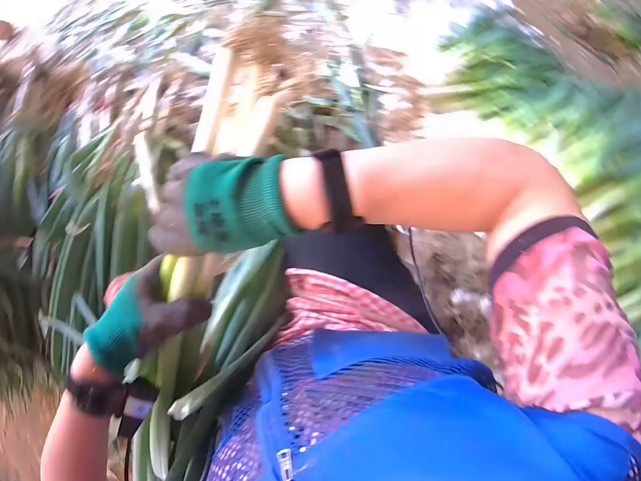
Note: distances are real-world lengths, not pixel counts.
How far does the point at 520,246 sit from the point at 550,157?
27.47 inches

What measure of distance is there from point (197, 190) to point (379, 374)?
214 millimetres

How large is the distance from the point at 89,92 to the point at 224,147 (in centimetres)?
83.2

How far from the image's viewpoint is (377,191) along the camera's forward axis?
25.0 cm

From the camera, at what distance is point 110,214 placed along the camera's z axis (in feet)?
1.96

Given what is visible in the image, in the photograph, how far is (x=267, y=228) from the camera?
0.906 ft

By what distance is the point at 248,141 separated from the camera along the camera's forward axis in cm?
29.6

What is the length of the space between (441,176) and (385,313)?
0.931 feet

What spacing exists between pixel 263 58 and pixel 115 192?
0.50m

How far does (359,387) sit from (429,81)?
100.0 cm

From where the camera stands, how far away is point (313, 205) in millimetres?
260

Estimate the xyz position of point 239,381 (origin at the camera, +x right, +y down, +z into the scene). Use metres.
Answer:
(-0.092, 0.164, 0.351)

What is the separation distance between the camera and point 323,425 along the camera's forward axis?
0.708 ft

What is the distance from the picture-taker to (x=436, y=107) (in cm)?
93.8

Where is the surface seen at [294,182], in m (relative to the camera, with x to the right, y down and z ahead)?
(-0.020, -0.045, 0.257)

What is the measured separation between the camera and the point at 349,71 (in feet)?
3.29

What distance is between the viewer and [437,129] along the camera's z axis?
924 millimetres

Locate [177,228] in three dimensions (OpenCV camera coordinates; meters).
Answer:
(-0.125, -0.012, 0.273)
